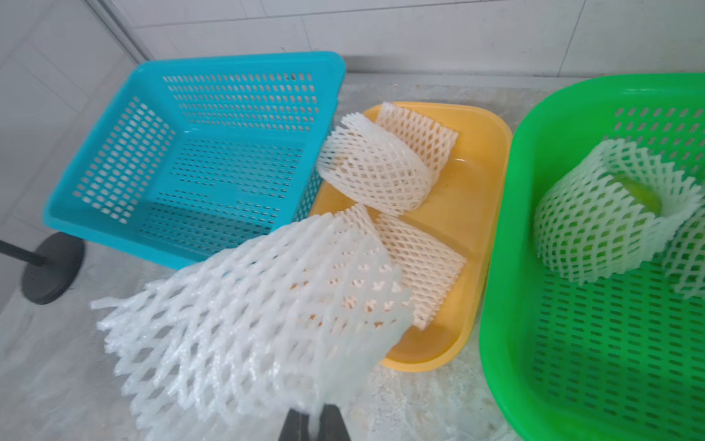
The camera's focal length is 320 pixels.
I'd like to know which is nearer the camera: pixel (194,168) or pixel (413,368).
(a) pixel (194,168)
(b) pixel (413,368)
(b)
dist pixel (418,435) to pixel (413,368)?
(a) 8 cm
(b) 5 cm
(a)
Taking pixel (584,330) as the closer one, how much farther is pixel (310,70)?
(a) 8 cm
(b) 31 cm
(c) 16 cm
(a)
From where this photo was taken, how far away is pixel (418,435)?
(a) 18 cm
(b) 28 cm
(c) 12 cm
(d) 43 cm
(b)
